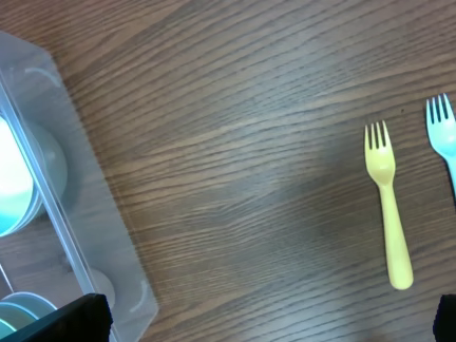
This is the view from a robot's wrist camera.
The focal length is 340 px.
Operator: sideways move needed to align with the yellow fork near (379, 154)? Measure in millimeters.
Robot: 100 mm right
Operator: Along the direction of approach, how far does the yellow fork near (379, 154) lie ahead of the tips? Measure in millimeters.
Robot: 222 mm
Operator: fingertips to the pale blue fork near (442, 125) under 400 mm? True or false?
Robot: true
